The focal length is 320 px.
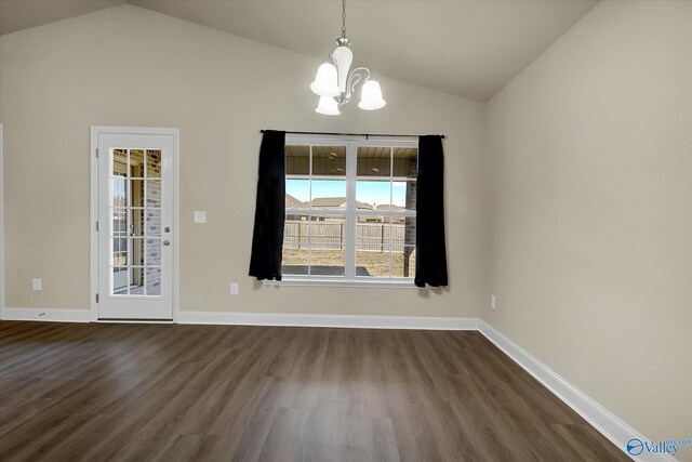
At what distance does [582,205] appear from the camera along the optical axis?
2088 mm

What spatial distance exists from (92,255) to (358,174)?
313 cm

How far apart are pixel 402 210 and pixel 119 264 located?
330 centimetres

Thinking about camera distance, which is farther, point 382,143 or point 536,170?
point 382,143

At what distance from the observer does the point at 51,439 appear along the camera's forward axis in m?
1.71

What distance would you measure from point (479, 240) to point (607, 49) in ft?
6.84

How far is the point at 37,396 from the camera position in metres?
2.11

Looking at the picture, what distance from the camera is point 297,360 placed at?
8.91 ft

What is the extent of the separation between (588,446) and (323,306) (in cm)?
249

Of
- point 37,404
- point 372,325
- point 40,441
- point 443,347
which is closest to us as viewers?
point 40,441

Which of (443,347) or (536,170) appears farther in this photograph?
(443,347)

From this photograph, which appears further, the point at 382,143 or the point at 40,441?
the point at 382,143

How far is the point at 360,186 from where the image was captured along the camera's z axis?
12.2 ft

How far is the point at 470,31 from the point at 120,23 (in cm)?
370

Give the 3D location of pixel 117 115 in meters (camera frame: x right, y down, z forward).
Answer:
(-2.56, -1.29, 3.59)

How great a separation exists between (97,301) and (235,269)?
1583 millimetres

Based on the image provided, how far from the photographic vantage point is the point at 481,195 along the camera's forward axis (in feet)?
11.8

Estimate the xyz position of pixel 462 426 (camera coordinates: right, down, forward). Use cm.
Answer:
(68, 114, 187)

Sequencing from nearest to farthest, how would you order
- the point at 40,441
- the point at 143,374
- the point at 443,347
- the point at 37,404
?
the point at 40,441 → the point at 37,404 → the point at 143,374 → the point at 443,347

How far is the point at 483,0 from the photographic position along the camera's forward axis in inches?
84.9

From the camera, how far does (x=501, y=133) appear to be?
3.20 meters

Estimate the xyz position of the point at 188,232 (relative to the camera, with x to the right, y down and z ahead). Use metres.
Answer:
(-1.77, 0.01, 3.61)

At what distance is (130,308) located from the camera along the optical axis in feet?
11.9
